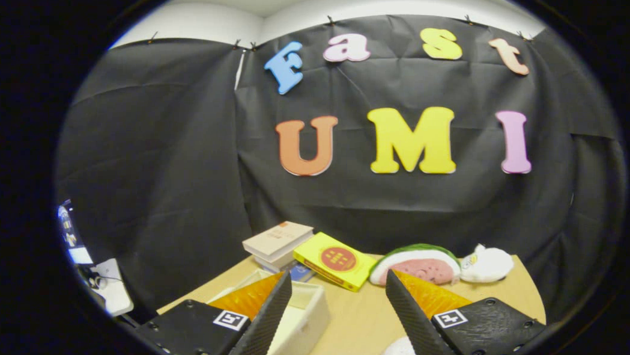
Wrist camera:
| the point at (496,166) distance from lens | 53.1 centimeters |
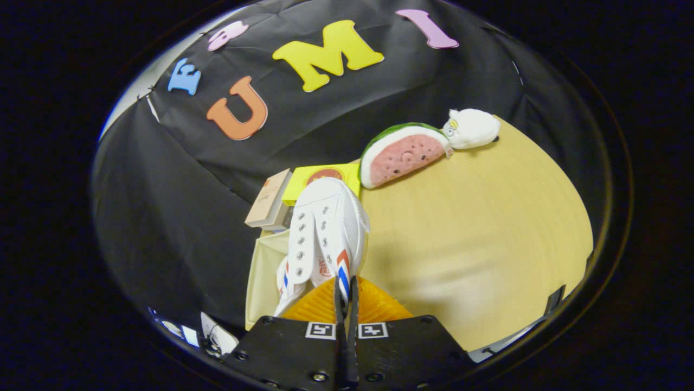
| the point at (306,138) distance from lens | 73.5 centimeters |
